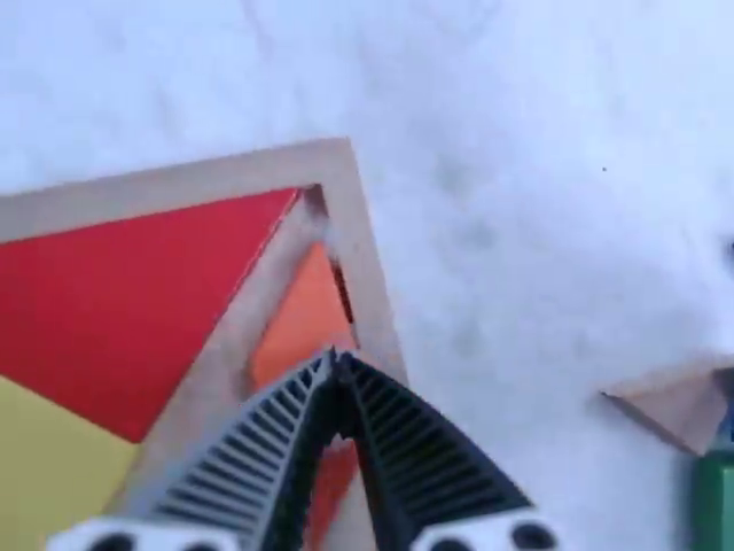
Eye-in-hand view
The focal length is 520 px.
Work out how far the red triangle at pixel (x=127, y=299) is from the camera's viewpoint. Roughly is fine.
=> 11 cm.
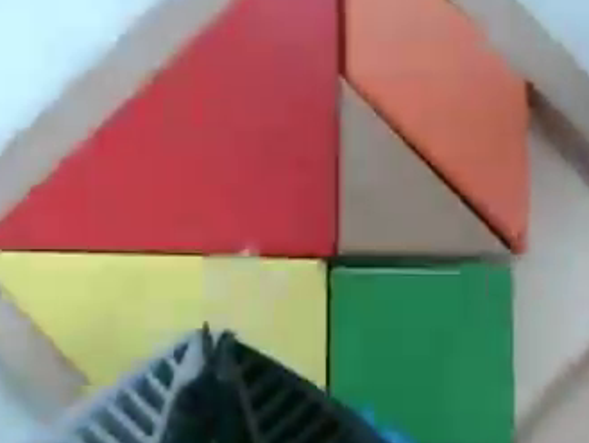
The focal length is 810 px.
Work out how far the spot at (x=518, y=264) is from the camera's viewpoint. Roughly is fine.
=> 16 cm.
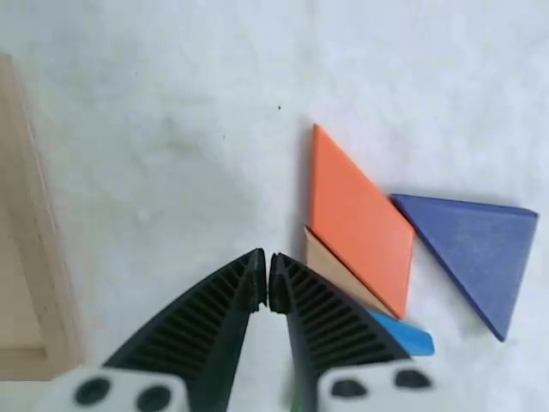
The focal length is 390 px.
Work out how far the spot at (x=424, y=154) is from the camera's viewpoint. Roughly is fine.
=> 13 cm.
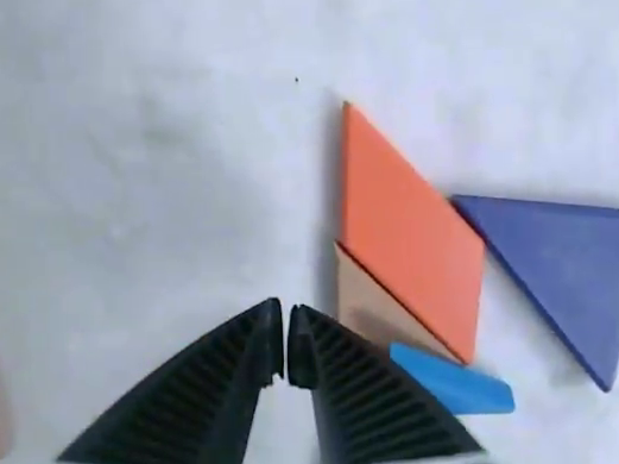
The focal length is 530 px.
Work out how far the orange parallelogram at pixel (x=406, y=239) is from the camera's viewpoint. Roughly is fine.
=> 13 cm.
